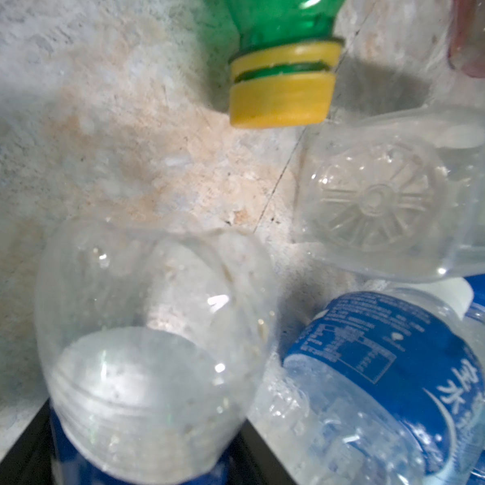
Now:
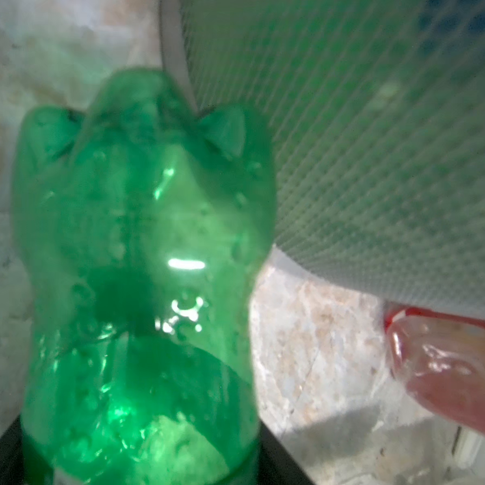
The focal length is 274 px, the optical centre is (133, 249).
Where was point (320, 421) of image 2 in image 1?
[379, 65]
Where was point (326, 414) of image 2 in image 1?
[385, 60]
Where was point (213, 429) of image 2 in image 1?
moved
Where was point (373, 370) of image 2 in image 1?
[434, 38]
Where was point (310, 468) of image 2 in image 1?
[360, 114]
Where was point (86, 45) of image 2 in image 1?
out of view
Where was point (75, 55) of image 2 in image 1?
out of view
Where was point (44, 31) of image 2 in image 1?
out of view
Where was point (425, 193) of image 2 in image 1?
out of view
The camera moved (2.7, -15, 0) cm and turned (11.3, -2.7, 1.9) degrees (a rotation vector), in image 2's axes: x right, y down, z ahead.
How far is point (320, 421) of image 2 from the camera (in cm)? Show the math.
In image 1: (379, 65)
Lens distortion: small, but non-square pixels can throw off triangulation
Depth ≈ 14.7 cm
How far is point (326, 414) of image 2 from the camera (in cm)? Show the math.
In image 1: (385, 60)
Lens distortion: small, but non-square pixels can throw off triangulation
Depth ≈ 14.9 cm
